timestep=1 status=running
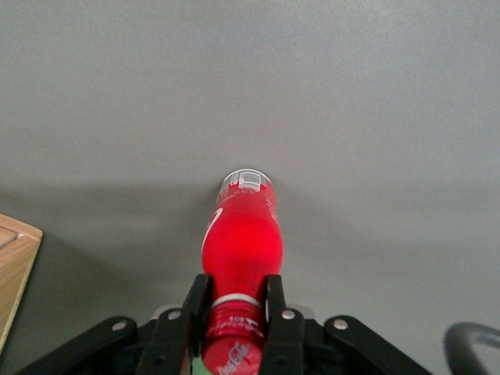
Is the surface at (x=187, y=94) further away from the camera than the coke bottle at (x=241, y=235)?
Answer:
yes
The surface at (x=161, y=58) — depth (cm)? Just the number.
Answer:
25.0
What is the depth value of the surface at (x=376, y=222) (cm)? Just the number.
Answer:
31.1
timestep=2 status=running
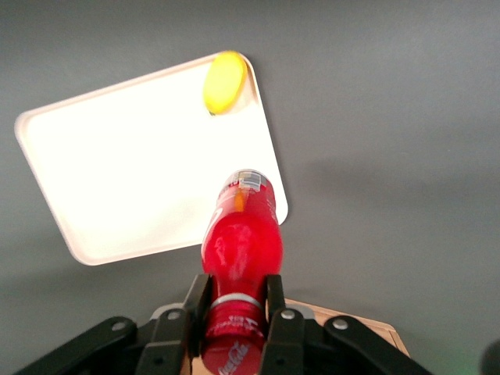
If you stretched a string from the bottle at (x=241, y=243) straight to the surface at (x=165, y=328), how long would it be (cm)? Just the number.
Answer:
6.8
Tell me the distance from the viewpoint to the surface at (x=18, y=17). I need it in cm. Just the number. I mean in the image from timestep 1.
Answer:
23.6
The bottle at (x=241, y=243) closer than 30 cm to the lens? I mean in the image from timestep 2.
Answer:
yes
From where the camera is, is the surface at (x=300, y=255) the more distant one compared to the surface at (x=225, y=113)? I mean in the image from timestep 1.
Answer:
yes
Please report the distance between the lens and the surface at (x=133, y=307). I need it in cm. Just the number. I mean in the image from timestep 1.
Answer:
33.0
